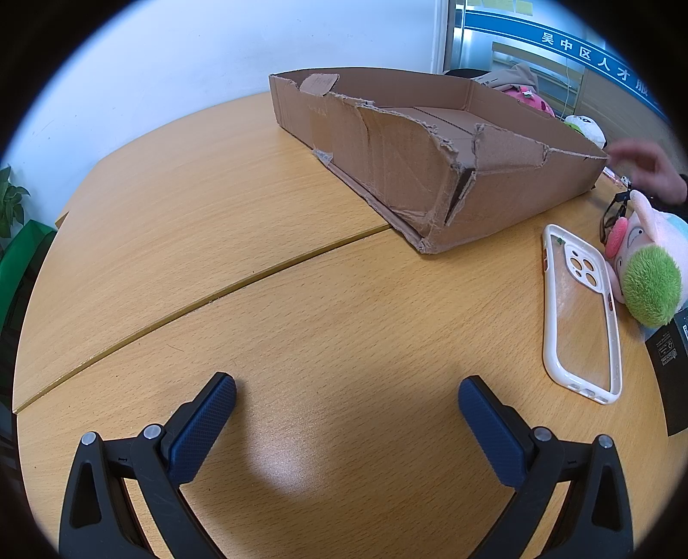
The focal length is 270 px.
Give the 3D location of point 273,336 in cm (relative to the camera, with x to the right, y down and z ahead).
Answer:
(-3.8, 2.1, 13.7)

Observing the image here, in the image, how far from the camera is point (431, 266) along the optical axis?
0.166 meters

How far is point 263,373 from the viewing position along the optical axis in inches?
4.91

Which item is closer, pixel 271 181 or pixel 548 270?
pixel 548 270

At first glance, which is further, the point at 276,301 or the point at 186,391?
the point at 276,301

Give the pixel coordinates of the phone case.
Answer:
(578,312)

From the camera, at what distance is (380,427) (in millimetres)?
110

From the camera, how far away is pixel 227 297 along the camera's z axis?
152 millimetres

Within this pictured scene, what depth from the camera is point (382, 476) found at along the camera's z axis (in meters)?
0.096

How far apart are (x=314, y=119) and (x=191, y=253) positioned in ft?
0.551

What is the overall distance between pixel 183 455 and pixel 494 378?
0.472 feet

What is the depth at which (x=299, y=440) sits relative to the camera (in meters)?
0.106

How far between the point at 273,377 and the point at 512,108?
0.618 m

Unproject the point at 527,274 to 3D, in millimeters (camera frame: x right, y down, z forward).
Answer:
(135, -17, 162)

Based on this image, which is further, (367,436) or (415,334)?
(415,334)

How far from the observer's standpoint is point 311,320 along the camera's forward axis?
14.3 centimetres

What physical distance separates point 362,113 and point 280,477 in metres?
0.211

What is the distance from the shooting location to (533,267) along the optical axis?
166 millimetres
